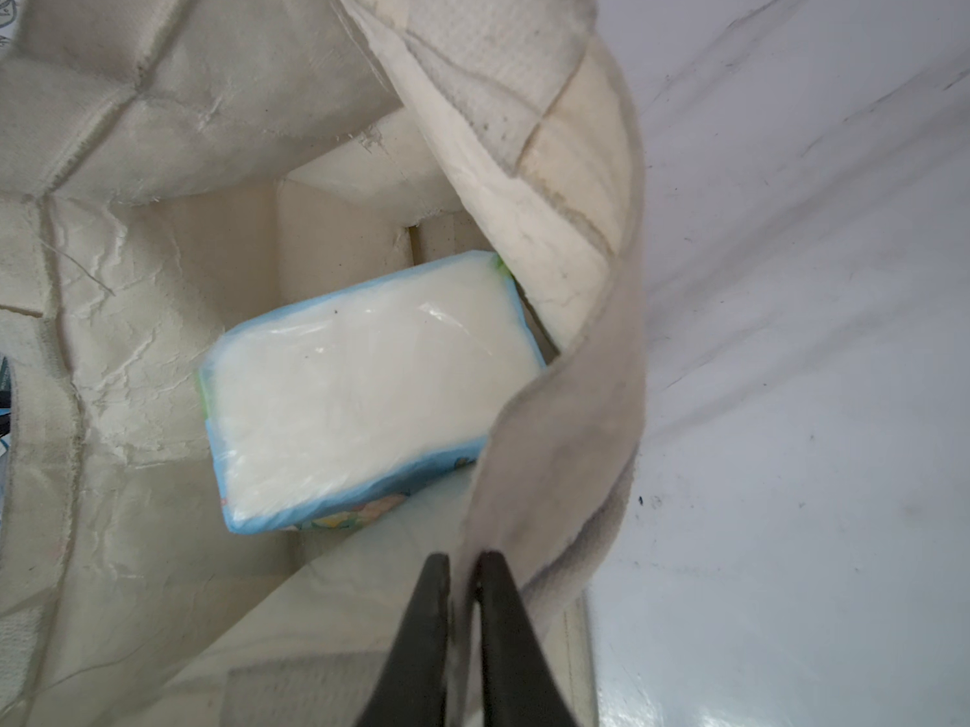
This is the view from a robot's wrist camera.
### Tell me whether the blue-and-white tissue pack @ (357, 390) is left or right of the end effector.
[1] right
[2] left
2

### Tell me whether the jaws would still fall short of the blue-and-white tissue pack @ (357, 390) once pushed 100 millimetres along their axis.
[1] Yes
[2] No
2

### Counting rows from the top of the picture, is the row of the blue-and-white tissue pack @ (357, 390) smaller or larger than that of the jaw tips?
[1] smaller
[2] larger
1

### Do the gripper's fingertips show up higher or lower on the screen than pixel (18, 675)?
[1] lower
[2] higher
2

